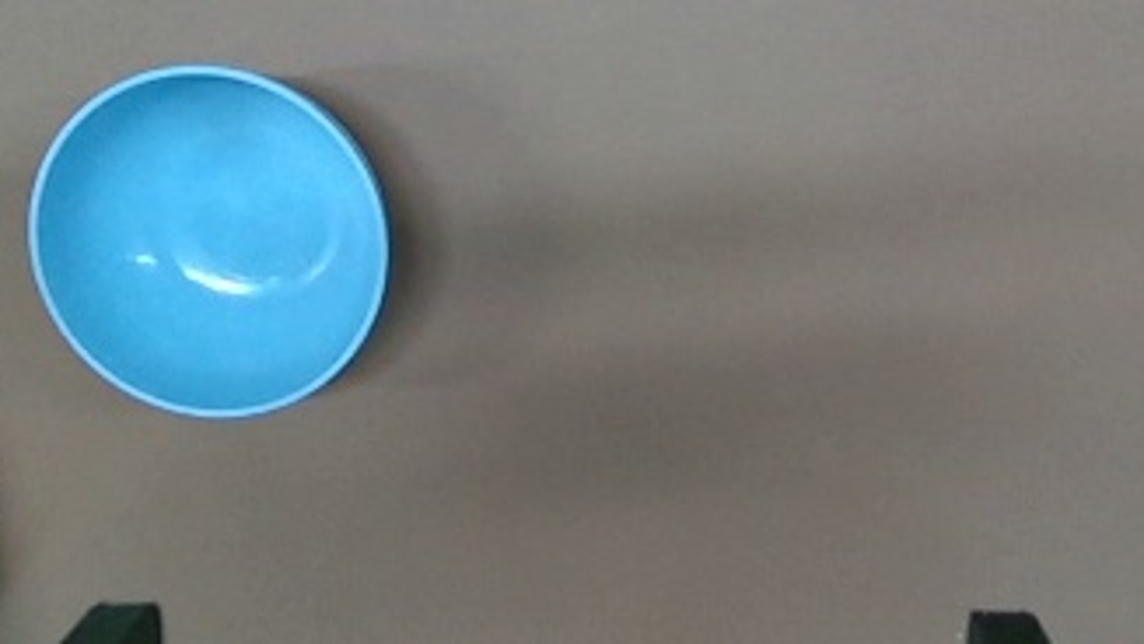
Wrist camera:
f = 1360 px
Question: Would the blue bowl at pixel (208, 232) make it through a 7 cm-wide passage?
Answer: no

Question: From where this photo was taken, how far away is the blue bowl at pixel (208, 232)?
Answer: Depth: 54.6 cm.

